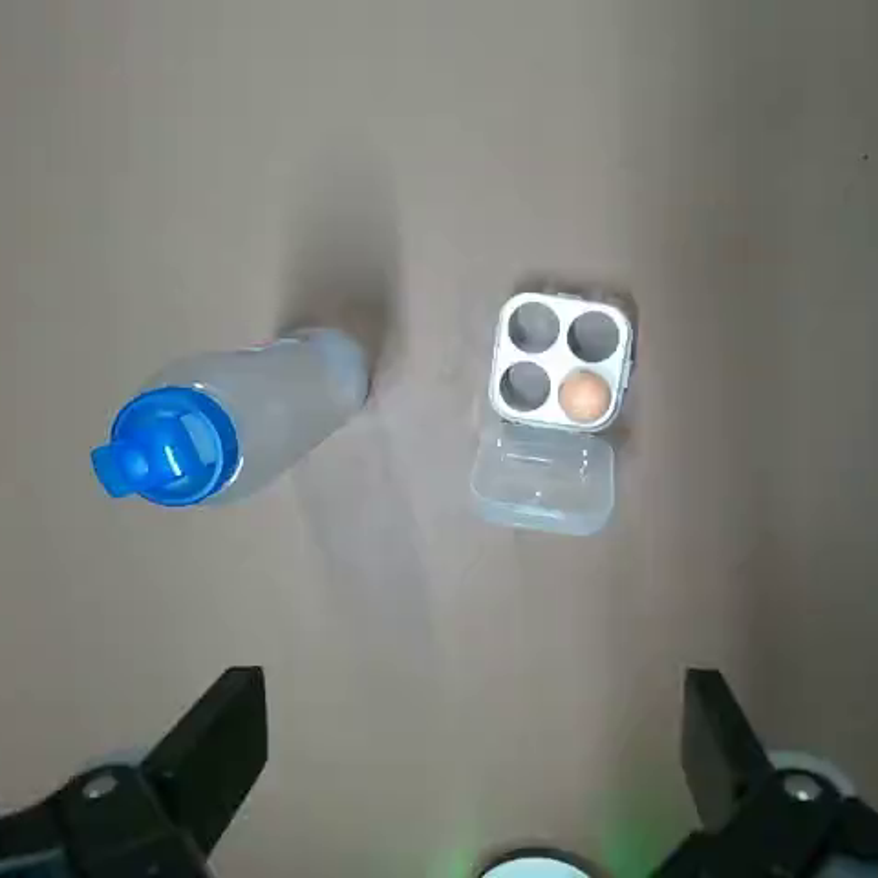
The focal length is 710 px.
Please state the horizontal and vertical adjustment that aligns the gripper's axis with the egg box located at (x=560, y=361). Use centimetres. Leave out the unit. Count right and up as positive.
(3.5, 6.8)
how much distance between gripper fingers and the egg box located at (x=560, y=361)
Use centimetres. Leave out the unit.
42.5
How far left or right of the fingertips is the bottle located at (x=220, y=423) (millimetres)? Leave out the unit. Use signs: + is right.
-151
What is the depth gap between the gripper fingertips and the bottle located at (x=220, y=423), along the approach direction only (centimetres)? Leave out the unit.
21.9
